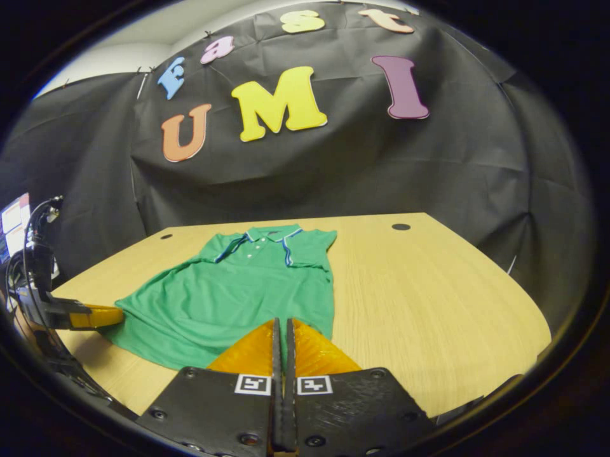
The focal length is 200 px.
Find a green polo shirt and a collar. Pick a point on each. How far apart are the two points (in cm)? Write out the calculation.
Green polo shirt: at (255, 280), depth ≈ 37.6 cm
Collar: at (286, 230), depth ≈ 58.9 cm
Gap across the image ≈ 12.5 cm
Depth gap = 58.9 − 37.6 = 21.3 cm
Distance = √(gap across the image² + depth gap²) = √(12.5² + 21.3²) = 24.7 cm
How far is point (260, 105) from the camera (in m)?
0.619
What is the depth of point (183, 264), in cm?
45.3
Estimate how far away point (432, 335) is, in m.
0.174
